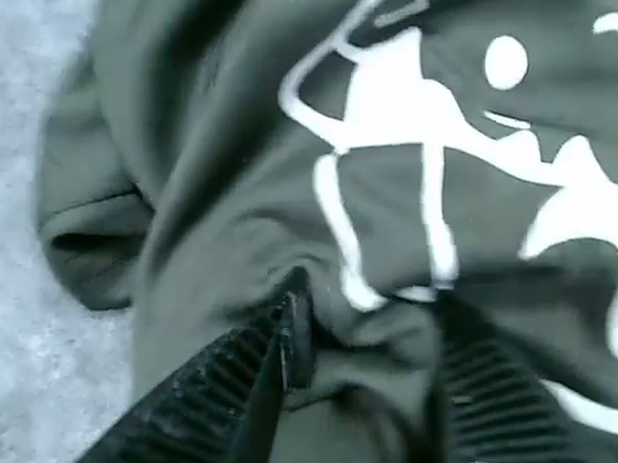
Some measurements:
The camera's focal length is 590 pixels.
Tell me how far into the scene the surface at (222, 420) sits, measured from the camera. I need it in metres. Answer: 0.095 m.
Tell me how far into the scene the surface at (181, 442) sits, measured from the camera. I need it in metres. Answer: 0.091 m.
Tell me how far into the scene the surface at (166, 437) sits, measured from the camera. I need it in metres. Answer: 0.092 m.
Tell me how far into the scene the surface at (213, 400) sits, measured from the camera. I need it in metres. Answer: 0.099 m.
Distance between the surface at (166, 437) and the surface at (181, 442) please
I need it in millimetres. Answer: 2 mm.
